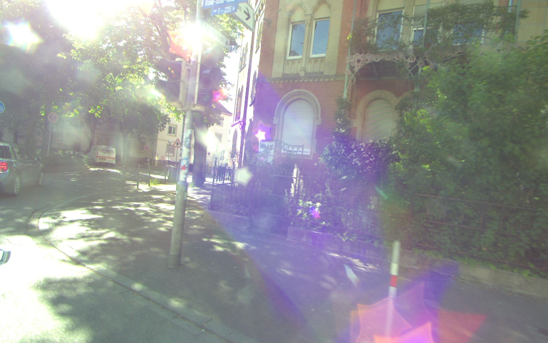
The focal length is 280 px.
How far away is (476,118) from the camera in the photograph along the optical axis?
14.3ft

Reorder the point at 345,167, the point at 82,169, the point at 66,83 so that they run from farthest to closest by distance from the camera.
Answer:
1. the point at 82,169
2. the point at 66,83
3. the point at 345,167

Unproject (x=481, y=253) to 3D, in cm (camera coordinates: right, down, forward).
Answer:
(349, 120, 475)

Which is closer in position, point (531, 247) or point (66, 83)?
point (531, 247)

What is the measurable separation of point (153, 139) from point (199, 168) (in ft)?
91.7

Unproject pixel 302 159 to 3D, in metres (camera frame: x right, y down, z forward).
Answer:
(0.96, -0.68, 9.96)

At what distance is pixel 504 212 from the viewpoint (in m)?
4.44

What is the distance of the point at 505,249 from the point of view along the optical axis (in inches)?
176

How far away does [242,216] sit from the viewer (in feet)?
21.8

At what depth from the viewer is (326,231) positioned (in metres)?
5.71

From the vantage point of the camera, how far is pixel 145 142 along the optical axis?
43.6m

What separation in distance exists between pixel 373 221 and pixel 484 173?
2.23 metres

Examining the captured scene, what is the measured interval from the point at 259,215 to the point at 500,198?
432cm

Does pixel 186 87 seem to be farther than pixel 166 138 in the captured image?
No

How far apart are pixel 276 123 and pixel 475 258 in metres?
9.21

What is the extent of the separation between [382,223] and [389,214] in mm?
465

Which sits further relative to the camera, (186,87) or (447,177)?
(447,177)

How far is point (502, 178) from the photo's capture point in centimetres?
433

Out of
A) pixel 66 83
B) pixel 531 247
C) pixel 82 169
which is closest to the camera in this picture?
pixel 531 247

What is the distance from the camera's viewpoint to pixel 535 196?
453cm

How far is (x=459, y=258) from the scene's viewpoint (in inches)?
181

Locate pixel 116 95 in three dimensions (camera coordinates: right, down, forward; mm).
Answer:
(-15876, -8038, 28237)

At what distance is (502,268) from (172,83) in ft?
18.3
